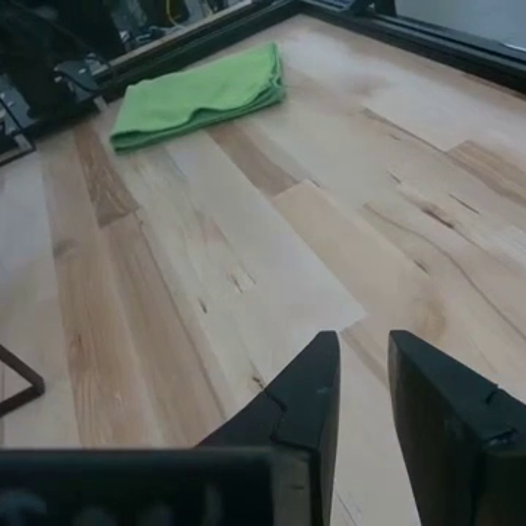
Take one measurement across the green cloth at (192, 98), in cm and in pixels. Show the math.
Physical span ≈ 19.1 cm
Opposite edges: (116, 122), (281, 71)
Span in the image = √((281 - 116)² + (122 - 71)²) = 173 px
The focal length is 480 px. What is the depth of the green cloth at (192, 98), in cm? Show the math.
Distance from the camera = focal length · physical span / span in the image = 480 · 19.1 / 173 = 53.0 cm
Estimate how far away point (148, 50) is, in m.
0.682
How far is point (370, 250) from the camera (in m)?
0.311
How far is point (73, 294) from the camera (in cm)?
36.0
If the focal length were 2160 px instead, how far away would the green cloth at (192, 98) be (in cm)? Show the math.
Distance from the camera = focal length · physical span / span in the image = 2160 · 19.1 / 173 = 238.5 cm
